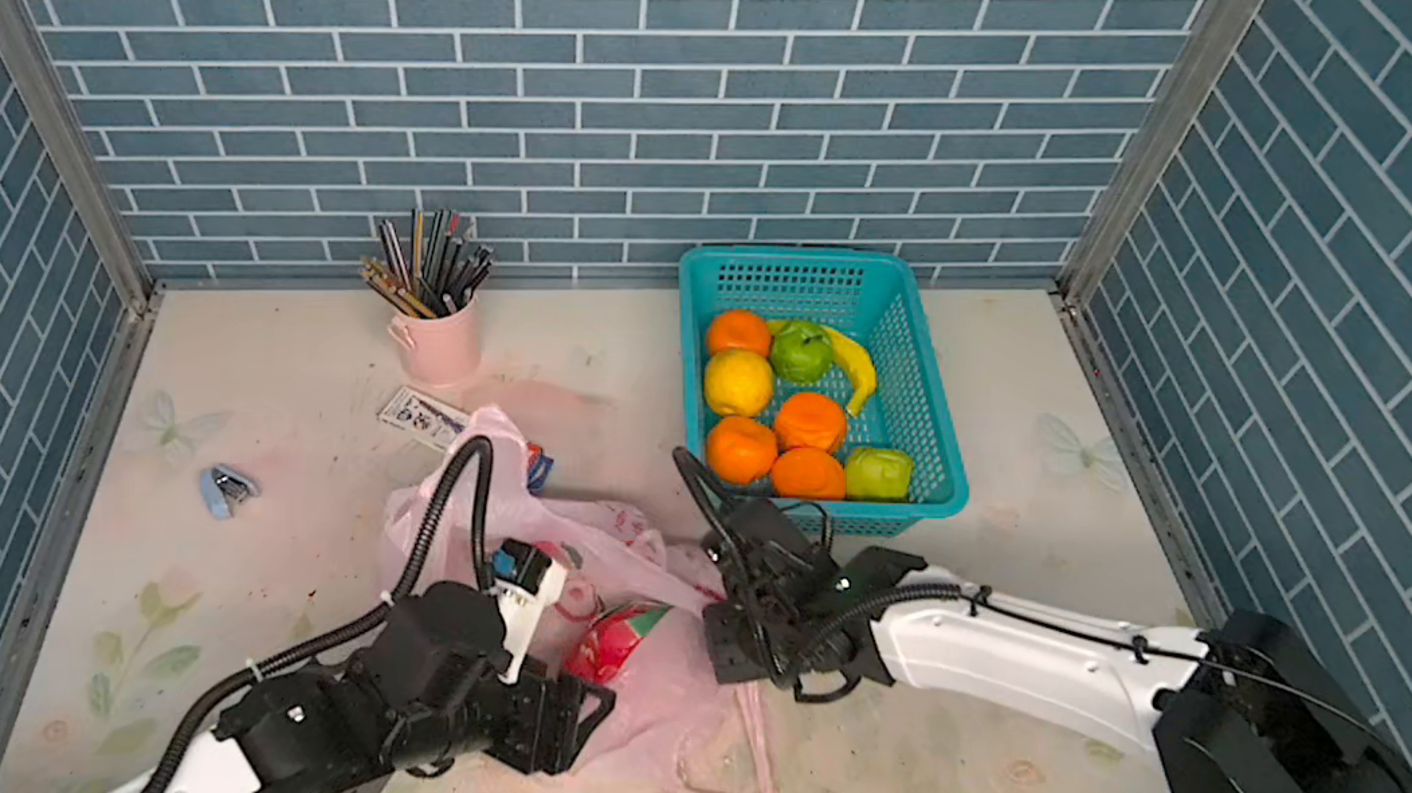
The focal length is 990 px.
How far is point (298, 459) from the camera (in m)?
1.077
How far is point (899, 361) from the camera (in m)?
1.080
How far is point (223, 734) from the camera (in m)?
0.541
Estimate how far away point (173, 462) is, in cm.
106.9
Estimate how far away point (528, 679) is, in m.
0.669
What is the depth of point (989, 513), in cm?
103.6
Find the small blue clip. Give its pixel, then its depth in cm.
(222, 486), 102.3 cm
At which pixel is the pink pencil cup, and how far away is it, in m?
(436, 352), 1.081 m
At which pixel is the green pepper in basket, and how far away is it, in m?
(803, 348), 1.097 m
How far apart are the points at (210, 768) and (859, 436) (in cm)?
77.9
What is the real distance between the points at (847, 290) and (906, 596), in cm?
61.3
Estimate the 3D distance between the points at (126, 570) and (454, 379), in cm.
39.4
